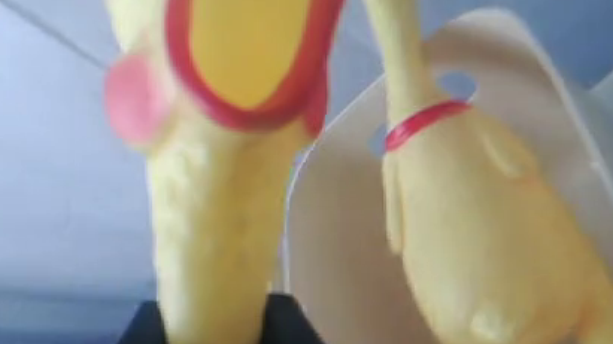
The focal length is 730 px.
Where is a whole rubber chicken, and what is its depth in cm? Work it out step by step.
Pixel: (507, 276)
Opposite edges: (387, 234), (530, 150)
Apparent span = √((530 - 387)² + (234 - 150)²) = 166 px
Physical span ≈ 8.3 cm
Distance = focal length × physical span / apparent span = 730 × 8.3 / 166 = 36.5 cm
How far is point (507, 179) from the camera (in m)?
0.357
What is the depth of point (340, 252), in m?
0.450
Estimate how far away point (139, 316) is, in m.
0.108
